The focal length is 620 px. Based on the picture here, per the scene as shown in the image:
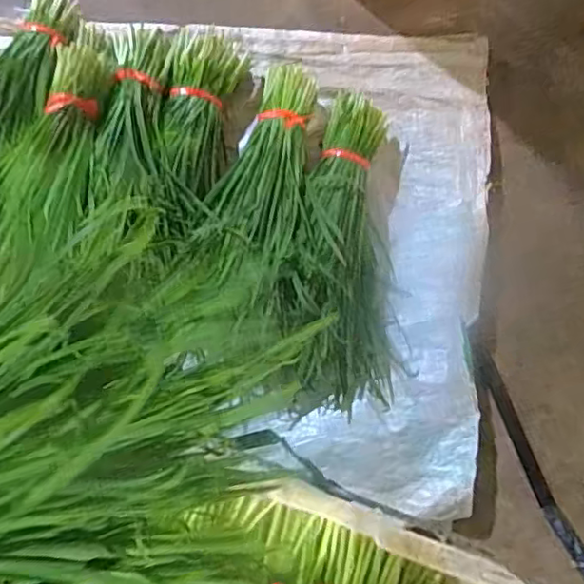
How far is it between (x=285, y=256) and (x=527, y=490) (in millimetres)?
505

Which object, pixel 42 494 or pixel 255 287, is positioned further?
pixel 255 287

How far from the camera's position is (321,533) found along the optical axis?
0.743m

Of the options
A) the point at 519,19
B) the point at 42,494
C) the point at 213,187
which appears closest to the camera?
the point at 42,494

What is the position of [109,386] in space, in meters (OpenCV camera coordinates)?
(-0.118, 0.061, 0.399)

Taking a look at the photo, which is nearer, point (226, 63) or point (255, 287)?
point (255, 287)

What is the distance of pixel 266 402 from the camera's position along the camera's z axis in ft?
3.202

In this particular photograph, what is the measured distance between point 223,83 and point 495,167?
1.596 ft

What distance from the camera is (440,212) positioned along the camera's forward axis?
102.4 centimetres

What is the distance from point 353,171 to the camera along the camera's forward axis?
983 mm

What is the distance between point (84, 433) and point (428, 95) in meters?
0.916

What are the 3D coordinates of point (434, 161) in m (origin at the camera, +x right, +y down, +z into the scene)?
(0.242, -0.223, 1.049)

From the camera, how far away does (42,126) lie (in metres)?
0.969

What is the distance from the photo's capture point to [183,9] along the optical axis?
1204 mm

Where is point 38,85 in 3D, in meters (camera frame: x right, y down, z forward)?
(-0.404, -0.330, 0.982)

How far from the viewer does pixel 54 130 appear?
0.969m

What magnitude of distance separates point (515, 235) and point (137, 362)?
0.765 meters

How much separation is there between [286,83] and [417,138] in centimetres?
24.4

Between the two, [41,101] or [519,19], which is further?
[519,19]

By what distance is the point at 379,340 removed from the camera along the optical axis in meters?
0.980

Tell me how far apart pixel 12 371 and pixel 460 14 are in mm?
1083

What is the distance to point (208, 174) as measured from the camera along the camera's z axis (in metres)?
1.029

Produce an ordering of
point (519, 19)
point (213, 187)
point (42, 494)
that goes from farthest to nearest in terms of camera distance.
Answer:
point (519, 19) > point (213, 187) > point (42, 494)
